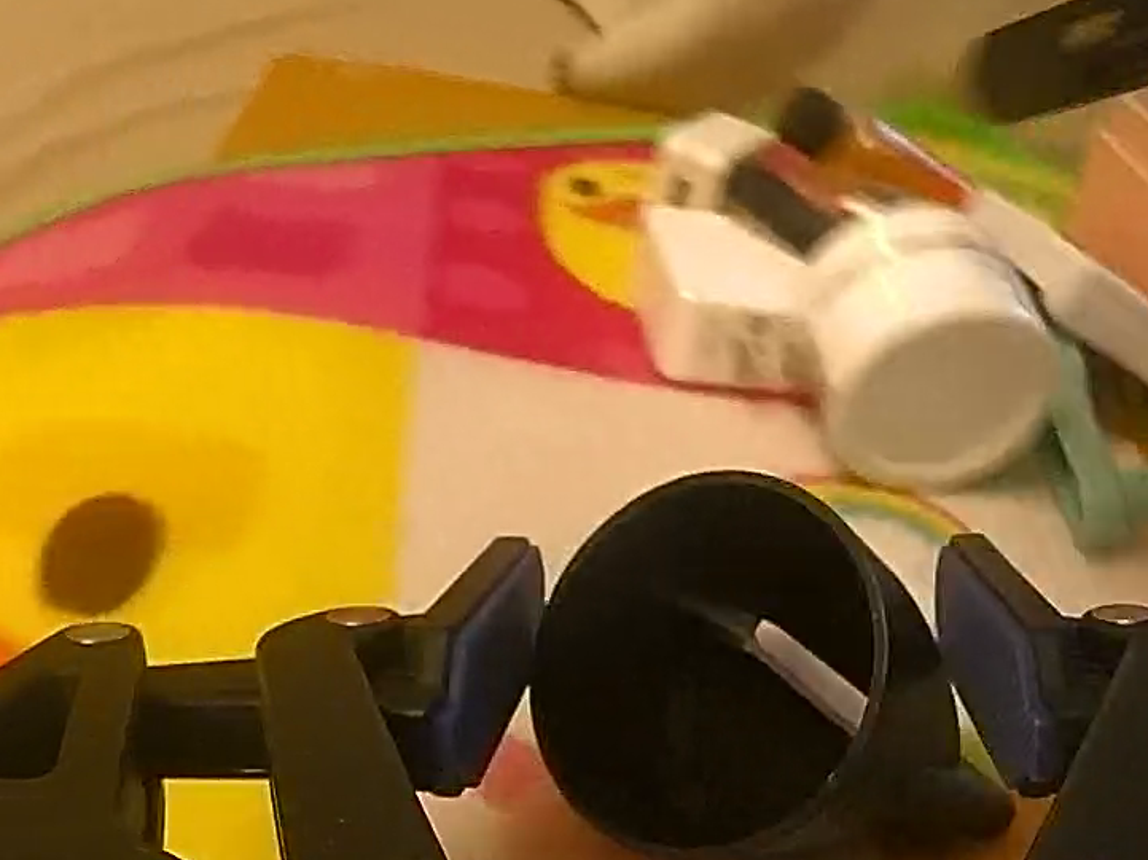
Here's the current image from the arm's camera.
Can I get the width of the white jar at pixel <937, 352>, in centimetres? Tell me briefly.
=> For the white jar at pixel <937, 352>, the width is 5.2 cm.
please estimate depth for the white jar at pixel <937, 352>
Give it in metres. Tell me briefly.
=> In this image, the depth of the white jar at pixel <937, 352> is roughly 0.254 m.
